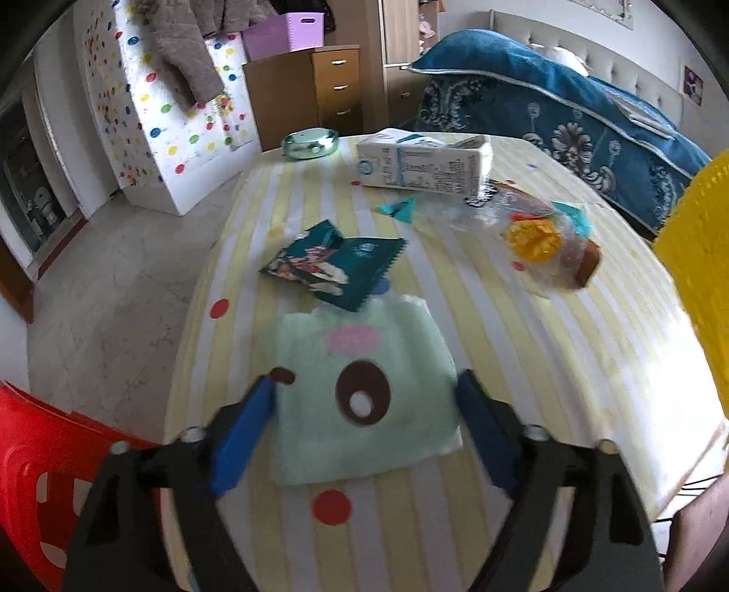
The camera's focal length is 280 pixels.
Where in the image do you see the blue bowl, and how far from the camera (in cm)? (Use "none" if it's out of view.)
none
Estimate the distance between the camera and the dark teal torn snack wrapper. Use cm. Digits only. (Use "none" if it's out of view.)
14.6
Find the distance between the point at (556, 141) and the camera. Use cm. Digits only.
38.4
